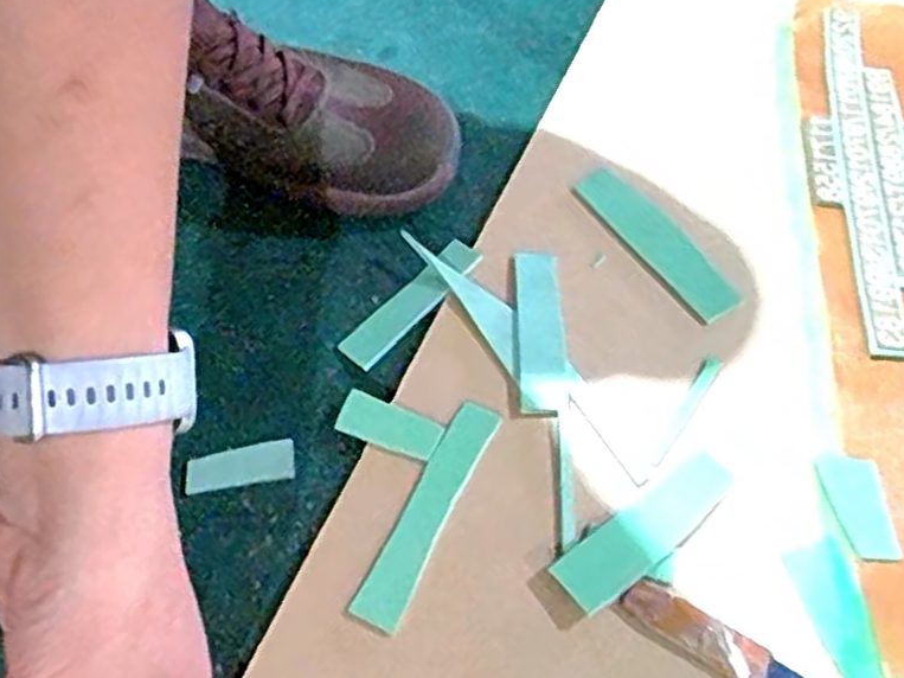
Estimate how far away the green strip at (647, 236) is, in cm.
45.7
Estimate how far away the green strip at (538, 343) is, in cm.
42.3
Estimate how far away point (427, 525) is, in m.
0.369
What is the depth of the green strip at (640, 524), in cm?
36.6
